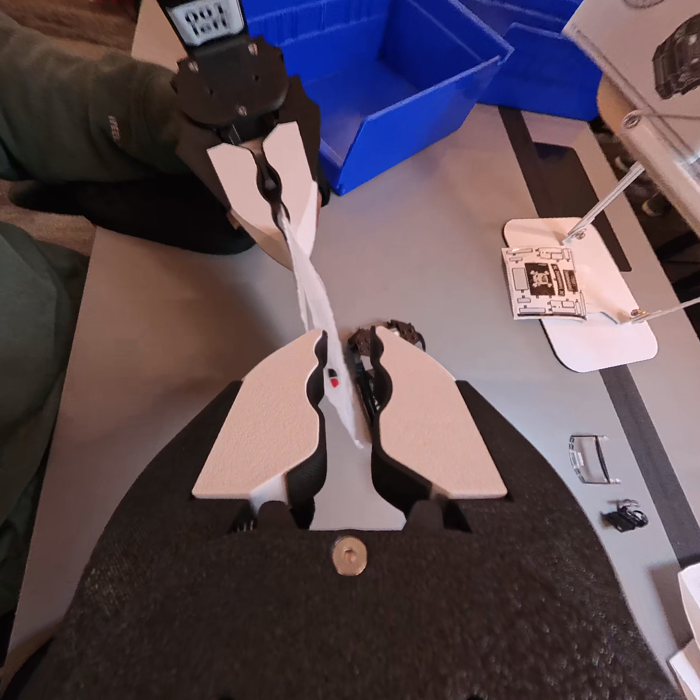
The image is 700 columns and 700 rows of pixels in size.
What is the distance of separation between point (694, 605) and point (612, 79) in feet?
1.572

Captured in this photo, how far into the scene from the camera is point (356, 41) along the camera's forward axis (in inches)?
17.36

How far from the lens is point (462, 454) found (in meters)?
0.071

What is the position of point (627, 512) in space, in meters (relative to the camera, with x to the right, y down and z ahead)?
(0.282, 0.165, 0.297)

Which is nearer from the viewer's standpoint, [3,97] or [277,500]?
[277,500]

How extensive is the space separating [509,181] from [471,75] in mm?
160

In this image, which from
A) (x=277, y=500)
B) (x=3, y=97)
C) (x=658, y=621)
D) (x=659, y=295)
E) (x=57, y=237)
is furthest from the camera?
(x=57, y=237)

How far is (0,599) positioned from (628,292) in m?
0.743

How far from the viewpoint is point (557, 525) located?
0.188 ft

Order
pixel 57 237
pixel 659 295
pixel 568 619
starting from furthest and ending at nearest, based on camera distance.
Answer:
1. pixel 57 237
2. pixel 659 295
3. pixel 568 619

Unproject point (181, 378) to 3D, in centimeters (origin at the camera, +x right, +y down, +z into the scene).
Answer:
(-15.2, 2.6, 26.4)

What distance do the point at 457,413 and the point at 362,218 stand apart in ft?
1.117

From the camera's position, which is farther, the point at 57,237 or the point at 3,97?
the point at 57,237

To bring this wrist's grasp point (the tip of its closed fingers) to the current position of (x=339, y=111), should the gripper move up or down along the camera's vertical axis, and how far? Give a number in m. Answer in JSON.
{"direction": "up", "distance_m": 0.337}

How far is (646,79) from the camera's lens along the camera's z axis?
0.248 metres

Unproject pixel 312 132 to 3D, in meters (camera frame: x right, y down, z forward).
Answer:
(-0.025, -0.145, 0.196)

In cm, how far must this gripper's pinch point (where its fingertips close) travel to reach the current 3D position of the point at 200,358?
19.0

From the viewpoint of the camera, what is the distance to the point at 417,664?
0.039 m

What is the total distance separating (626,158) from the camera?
1853 millimetres

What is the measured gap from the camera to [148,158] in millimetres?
276

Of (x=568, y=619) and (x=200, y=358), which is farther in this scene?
(x=200, y=358)

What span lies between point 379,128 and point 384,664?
37.6 centimetres

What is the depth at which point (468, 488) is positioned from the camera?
0.064 m

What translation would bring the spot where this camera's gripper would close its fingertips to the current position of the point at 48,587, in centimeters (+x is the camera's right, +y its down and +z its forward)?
(-20.6, 17.1, 5.7)

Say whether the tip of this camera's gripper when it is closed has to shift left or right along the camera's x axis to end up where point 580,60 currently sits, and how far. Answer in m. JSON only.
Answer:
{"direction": "right", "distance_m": 0.354}

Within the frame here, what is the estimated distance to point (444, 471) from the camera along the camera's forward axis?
0.067 metres

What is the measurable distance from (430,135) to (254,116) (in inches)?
12.31
